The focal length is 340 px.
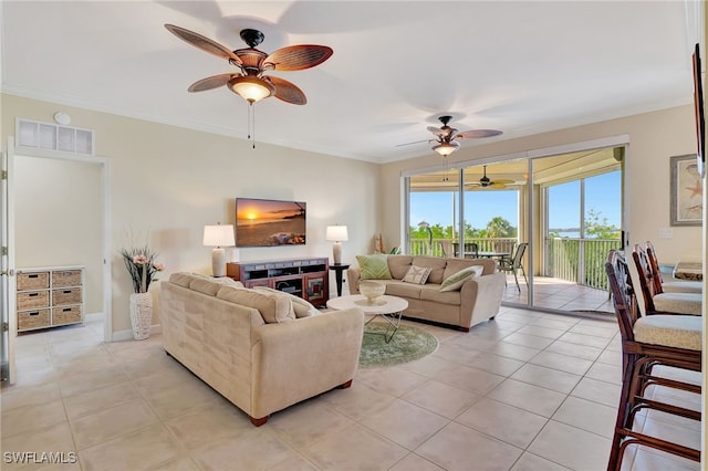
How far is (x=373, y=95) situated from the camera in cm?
383

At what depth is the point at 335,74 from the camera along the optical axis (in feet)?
10.8

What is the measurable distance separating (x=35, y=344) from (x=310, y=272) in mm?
3450

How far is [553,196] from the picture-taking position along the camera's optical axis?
7199mm

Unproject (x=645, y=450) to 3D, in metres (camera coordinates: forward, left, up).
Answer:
(1.97, -1.68, -1.24)

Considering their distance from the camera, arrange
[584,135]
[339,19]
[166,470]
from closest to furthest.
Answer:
1. [166,470]
2. [339,19]
3. [584,135]

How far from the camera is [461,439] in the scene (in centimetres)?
208

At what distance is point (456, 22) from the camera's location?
8.19ft

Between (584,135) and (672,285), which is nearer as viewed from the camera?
(672,285)

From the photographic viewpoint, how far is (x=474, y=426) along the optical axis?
7.28ft

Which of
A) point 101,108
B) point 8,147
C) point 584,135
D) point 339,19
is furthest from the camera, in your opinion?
point 584,135

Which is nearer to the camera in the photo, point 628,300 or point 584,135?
point 628,300

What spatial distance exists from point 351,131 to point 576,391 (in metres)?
4.23

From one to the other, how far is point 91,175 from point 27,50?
8.65 feet

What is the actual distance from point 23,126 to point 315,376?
3.98m

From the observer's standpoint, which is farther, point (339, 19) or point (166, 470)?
point (339, 19)

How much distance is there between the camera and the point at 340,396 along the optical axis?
2660 mm

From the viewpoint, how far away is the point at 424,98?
3939mm

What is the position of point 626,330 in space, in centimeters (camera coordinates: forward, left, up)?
(179, -143, -50)

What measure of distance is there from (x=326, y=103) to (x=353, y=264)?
11.9ft

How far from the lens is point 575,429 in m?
2.17

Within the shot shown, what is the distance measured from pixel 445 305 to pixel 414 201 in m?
3.51

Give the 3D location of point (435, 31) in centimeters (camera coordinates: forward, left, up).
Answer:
(261, -62, 156)
